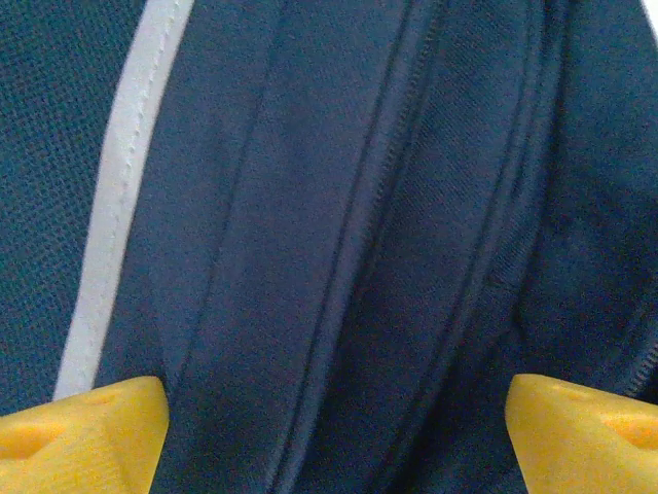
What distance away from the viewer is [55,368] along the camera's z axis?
0.095 metres

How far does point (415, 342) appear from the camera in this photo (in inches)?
4.21

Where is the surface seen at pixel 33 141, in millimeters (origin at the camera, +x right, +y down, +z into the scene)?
(-67, -24, 90)

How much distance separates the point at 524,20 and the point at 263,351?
0.355ft

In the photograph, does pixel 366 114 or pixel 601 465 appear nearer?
pixel 601 465

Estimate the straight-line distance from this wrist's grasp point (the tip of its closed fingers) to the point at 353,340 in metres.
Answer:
0.018

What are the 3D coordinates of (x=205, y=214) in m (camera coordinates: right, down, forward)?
(-0.029, -0.007, 0.094)

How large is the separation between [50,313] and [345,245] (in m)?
0.071

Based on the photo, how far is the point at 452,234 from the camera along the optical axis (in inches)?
4.17

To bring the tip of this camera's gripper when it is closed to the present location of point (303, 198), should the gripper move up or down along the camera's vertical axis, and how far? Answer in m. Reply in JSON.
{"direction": "up", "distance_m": 0.046}

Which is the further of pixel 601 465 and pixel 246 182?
pixel 246 182

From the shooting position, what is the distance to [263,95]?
9.4 centimetres

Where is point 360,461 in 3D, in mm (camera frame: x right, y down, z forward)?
(8, 57, 107)

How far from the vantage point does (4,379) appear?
0.094 m

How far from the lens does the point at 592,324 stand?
102 millimetres

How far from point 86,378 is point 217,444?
35mm

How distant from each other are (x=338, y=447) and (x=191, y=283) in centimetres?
5.8

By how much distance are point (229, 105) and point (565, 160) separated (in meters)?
0.088

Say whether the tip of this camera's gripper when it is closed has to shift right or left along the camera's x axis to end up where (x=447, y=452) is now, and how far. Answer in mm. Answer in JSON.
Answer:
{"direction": "right", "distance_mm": 30}

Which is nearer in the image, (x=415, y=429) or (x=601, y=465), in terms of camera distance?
(x=601, y=465)

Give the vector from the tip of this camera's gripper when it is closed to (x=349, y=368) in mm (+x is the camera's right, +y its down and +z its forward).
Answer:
(4, -3, 13)

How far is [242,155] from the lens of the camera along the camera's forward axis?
0.307ft

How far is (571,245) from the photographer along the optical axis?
0.106 meters

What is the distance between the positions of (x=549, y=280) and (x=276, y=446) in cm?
8.2

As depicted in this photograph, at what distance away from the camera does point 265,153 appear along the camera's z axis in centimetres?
9.4
